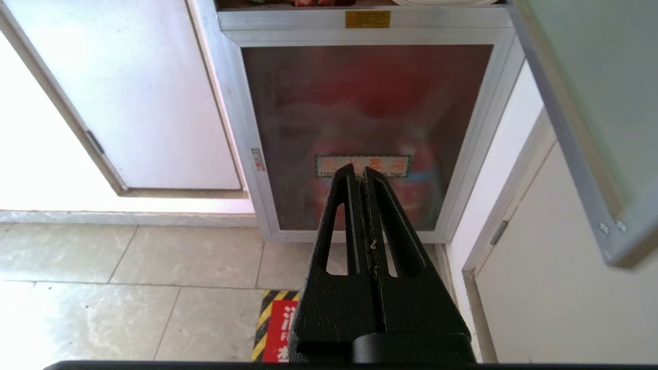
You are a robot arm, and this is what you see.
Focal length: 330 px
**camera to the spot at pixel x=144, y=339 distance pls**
114.7 centimeters

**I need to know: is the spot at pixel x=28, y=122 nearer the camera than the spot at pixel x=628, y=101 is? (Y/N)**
N

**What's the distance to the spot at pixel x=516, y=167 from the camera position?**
79.1 centimeters

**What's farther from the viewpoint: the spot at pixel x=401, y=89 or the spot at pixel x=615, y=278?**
the spot at pixel x=401, y=89

